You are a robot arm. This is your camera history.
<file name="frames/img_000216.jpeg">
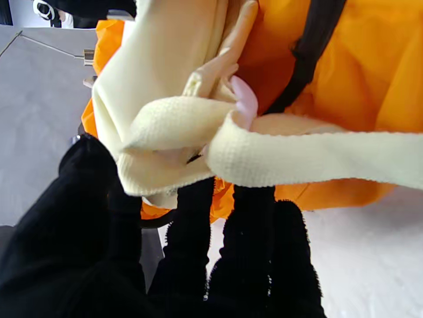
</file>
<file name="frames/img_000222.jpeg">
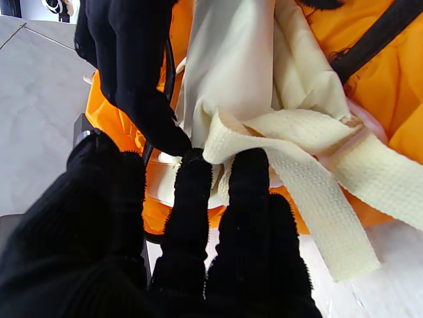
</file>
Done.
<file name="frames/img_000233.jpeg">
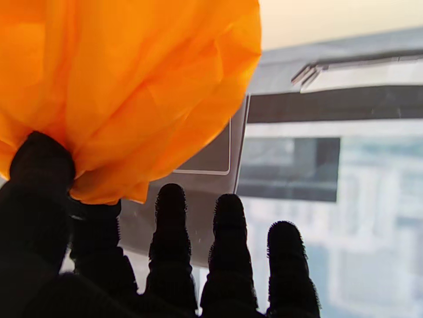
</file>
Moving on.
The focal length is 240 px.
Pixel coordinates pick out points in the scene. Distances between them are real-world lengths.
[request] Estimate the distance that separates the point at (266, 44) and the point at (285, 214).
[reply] Around 12.2 in, point to point.
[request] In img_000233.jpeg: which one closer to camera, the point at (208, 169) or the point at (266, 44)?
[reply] The point at (266, 44), by the look of it.
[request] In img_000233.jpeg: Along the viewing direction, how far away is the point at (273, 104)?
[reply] Maybe 18.7 in.
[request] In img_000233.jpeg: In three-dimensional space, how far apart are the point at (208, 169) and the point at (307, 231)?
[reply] Best guess: 8.5 in.
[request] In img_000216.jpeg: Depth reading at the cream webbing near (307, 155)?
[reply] Roughly 2.8 in from the viewpoint.
